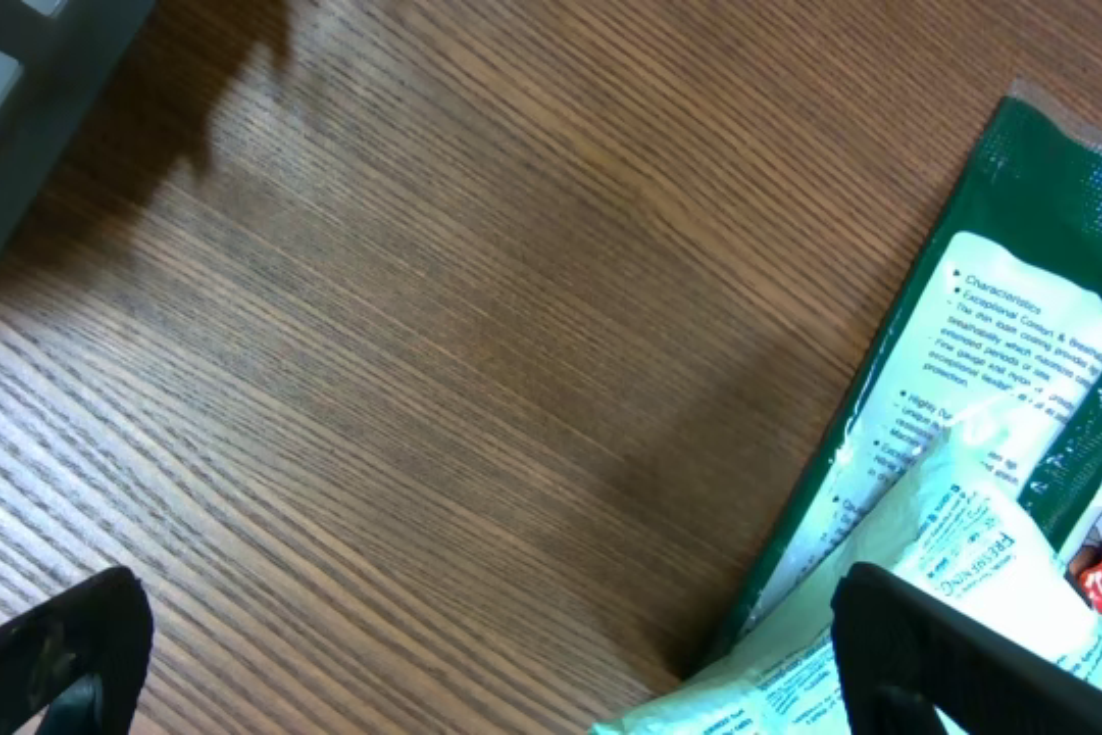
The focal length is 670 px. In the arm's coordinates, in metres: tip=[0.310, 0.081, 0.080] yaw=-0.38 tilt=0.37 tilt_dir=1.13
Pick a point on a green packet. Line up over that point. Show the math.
Green packet: at (1013, 315)
Spot straight below the gripper: (485, 460)
Offset right in the image ≈ 0.140 m
Offset up in the image ≈ 0.042 m
Image right, in the arm's axes = (cos(yaw), sin(yaw)) = (cos(-0.38), sin(-0.38)) = (0.929, -0.371)
Image up, in the arm's axes = (-sin(yaw), cos(yaw)) = (0.371, 0.929)
Move = offset right * image right + offset up * image up = 0.140 * (0.929, -0.371) + 0.042 * (0.371, 0.929) = (0.146, -0.013) m
Target = tip + move = (0.310, 0.081) + (0.146, -0.013) = (0.456, 0.068) m
Length of the move = sqrt(0.146^2 + (-0.013)^2) = 0.147 m
Lined up already (within 0.02 m)? 0.147 >= 0.02, so no
